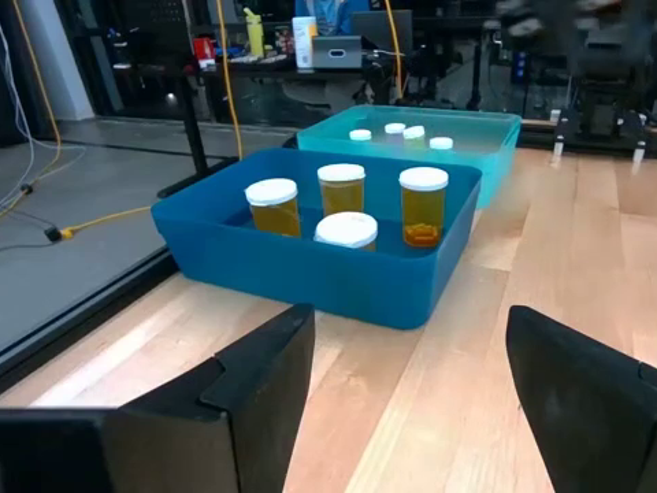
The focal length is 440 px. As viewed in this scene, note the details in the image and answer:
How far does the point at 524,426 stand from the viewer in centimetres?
24.3

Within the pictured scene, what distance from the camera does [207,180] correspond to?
0.458 metres

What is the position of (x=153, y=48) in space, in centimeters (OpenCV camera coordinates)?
(-86.1, -98.5, 230.4)

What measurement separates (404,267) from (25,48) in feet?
14.816

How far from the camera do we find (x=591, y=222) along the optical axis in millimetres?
443

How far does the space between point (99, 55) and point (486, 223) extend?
431.7cm

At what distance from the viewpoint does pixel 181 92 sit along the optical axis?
2.198m

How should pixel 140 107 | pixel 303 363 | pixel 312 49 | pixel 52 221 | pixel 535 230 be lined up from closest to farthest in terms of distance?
pixel 303 363 < pixel 535 230 < pixel 312 49 < pixel 52 221 < pixel 140 107

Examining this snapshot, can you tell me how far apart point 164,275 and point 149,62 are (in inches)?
83.06

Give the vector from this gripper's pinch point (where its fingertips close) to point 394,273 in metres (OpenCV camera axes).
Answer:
(0.024, -0.002, 0.186)

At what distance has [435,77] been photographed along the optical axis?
8.206ft

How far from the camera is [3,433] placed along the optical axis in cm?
3.7

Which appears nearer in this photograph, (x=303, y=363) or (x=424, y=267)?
(x=303, y=363)

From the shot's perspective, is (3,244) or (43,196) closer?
(3,244)

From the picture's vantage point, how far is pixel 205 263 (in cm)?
38.8

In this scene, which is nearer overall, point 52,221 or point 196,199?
point 196,199

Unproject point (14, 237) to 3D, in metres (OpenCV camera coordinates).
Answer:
(-1.564, -0.043, 2.374)

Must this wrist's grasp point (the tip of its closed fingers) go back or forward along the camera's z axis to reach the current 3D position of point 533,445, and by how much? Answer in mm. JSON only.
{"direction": "forward", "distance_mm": 124}

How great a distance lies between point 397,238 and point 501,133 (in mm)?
278

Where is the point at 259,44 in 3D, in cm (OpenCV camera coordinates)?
(-30.8, -91.9, 206.2)

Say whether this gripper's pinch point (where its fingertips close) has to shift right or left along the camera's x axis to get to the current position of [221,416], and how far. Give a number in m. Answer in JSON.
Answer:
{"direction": "left", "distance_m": 0.035}

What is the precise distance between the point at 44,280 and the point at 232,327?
200.0 cm

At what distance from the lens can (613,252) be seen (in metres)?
0.390

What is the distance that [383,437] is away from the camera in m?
0.248

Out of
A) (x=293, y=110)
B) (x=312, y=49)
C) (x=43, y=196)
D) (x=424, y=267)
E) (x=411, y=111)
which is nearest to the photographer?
(x=424, y=267)

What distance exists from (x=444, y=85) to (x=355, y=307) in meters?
2.489

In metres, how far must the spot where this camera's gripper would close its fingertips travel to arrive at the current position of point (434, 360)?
0.203
